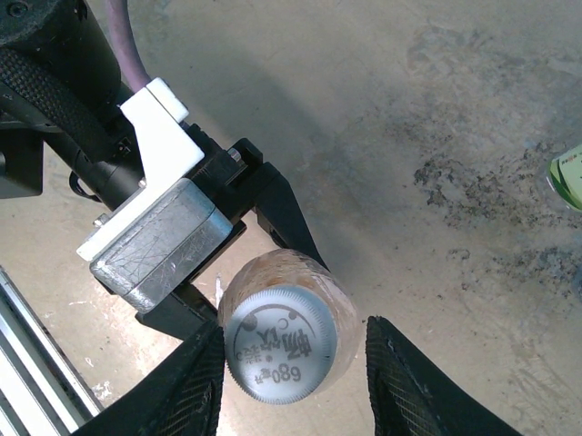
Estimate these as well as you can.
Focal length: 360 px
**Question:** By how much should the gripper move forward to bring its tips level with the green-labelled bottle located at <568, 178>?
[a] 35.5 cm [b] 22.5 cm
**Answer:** [b]

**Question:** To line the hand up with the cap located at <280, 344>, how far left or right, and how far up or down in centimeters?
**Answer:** Left: 0.4 cm; down: 0.2 cm.

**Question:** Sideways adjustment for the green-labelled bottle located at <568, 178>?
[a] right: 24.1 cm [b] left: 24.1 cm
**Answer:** [a]

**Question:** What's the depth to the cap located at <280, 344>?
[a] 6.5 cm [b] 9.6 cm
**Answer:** [b]

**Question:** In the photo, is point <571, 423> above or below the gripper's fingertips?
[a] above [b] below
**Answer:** [b]

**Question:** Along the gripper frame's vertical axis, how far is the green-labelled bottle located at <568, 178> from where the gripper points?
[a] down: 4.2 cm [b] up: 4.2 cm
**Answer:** [a]

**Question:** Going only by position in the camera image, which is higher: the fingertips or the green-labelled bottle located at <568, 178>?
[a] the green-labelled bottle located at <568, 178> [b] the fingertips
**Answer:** [a]

